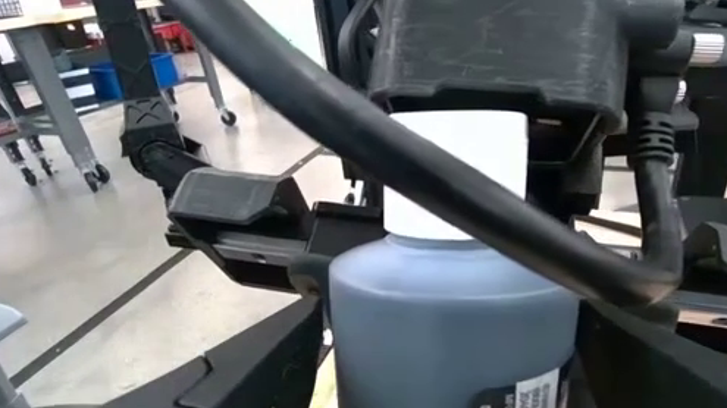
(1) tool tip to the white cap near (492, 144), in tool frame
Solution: 0.3 centimetres to the right / 4.3 centimetres up / 1.9 centimetres back
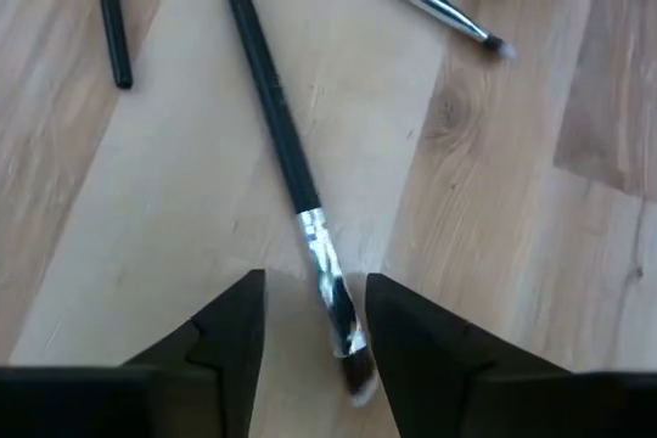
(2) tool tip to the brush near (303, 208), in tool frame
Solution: 0.4 centimetres to the left / 1.9 centimetres up / 1.1 centimetres forward
